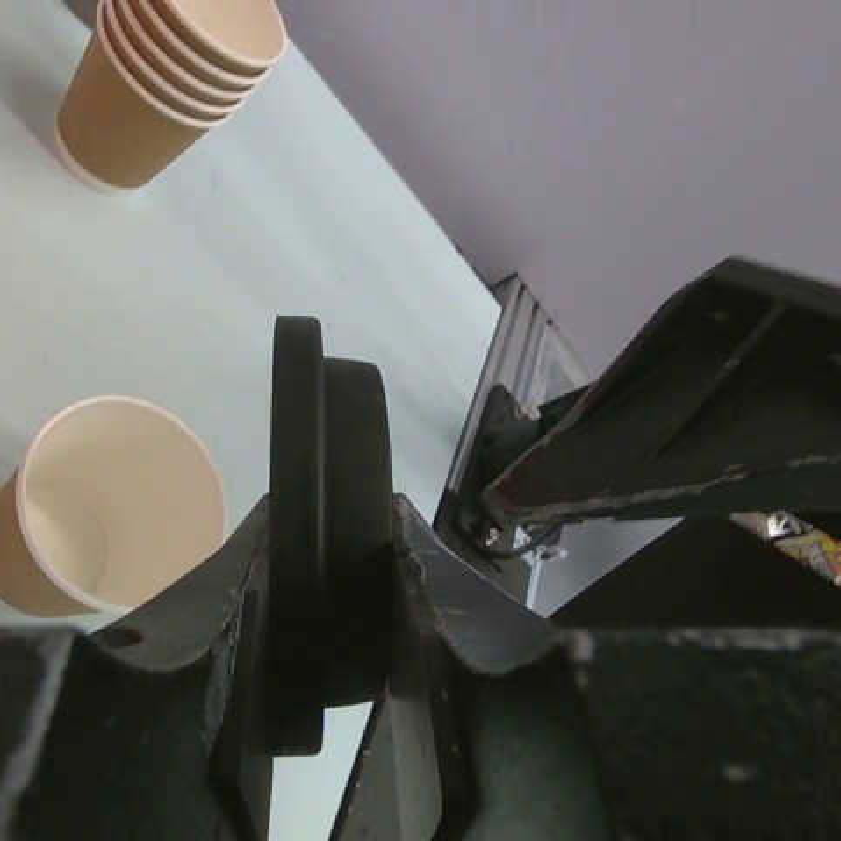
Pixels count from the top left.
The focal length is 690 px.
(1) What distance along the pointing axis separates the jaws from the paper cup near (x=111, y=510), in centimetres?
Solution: 10.4 cm
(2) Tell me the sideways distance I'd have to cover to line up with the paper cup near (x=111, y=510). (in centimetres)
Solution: Left: 11.2 cm
